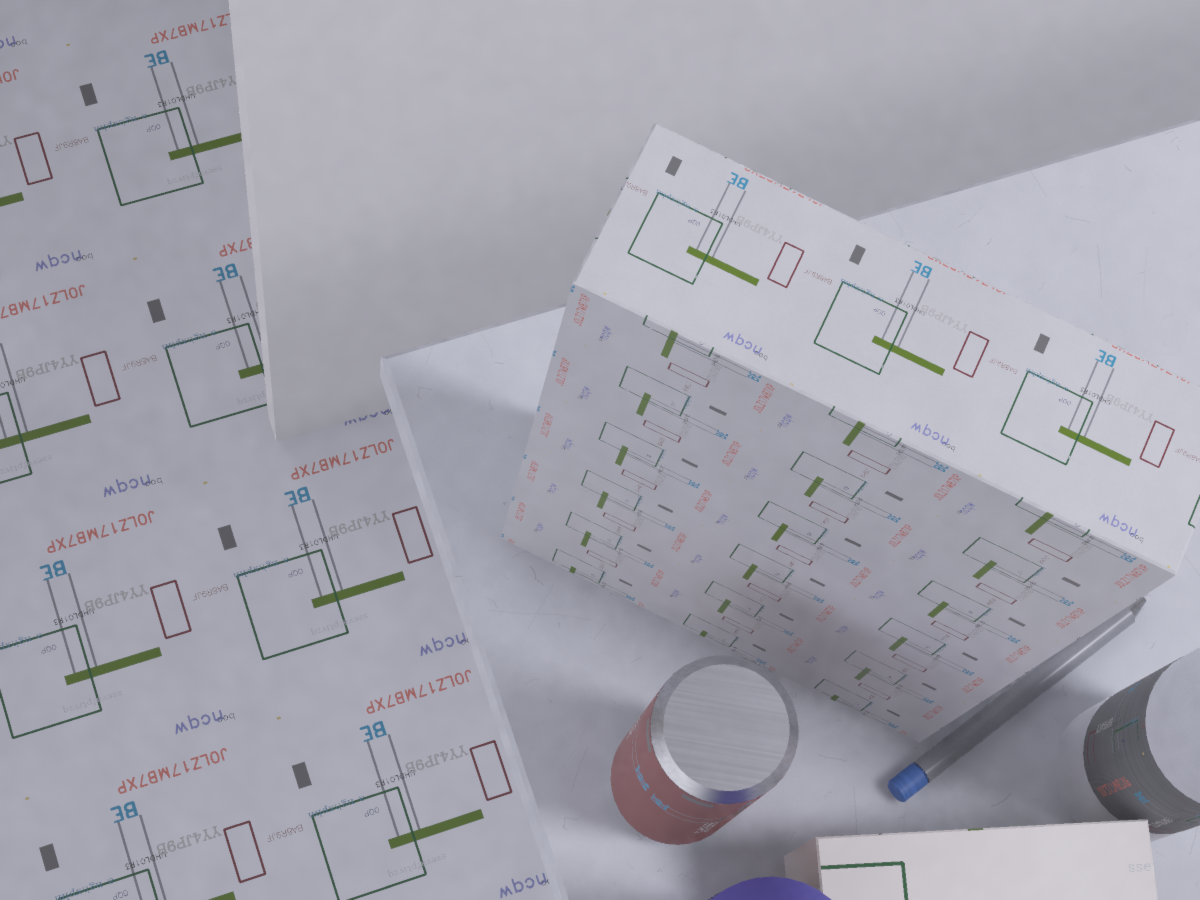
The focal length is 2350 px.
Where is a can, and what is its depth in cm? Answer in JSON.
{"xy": [704, 749], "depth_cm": 82.4}
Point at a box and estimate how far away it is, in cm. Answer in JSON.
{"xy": [844, 447], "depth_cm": 70.0}
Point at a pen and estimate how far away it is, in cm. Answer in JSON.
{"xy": [1008, 704], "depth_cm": 96.7}
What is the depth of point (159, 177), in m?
1.739
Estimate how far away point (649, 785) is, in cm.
86.1
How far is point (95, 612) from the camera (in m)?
1.646
